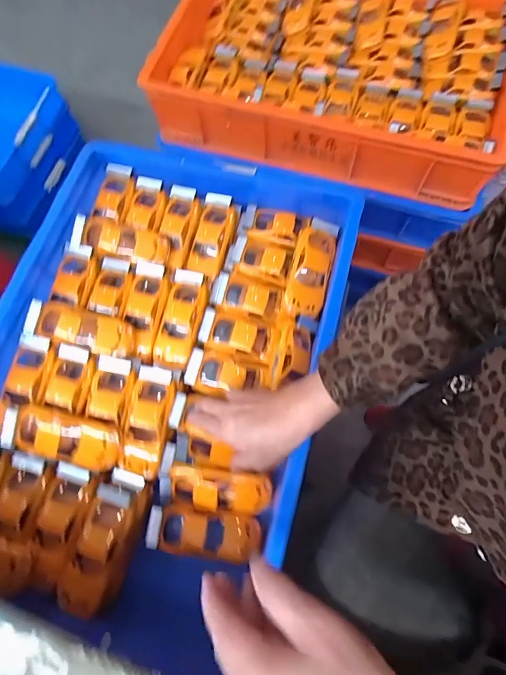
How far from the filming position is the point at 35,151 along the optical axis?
105.4 cm

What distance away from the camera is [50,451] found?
477 mm

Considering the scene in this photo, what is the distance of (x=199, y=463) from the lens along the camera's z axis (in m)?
0.492

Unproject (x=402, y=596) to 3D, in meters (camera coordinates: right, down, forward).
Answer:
(0.141, 0.246, 0.378)

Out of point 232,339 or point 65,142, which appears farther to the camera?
point 65,142

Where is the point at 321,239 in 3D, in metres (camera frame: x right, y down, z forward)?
(0.097, -0.138, 0.562)

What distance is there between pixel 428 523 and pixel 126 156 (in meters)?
0.602

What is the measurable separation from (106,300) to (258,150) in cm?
39.7

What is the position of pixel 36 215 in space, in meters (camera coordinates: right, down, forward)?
(-0.601, -0.340, 1.105)

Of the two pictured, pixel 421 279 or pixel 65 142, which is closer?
pixel 421 279

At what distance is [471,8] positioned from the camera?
0.724 metres

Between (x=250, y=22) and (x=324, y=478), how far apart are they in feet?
3.206

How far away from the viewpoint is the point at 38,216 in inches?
43.81

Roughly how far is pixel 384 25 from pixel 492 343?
0.748 metres

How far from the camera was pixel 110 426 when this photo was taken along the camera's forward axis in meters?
0.486

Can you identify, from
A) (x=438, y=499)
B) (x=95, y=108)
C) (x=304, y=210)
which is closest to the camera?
(x=438, y=499)

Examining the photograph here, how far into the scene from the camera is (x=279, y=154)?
2.361 feet

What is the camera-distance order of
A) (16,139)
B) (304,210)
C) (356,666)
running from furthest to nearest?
1. (16,139)
2. (304,210)
3. (356,666)

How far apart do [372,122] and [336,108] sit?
0.232 feet

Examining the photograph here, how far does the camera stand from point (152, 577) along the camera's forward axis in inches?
18.50

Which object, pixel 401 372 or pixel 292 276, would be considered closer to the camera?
pixel 401 372

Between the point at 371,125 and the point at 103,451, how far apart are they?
24.51 inches

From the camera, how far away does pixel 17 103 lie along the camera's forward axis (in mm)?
1010
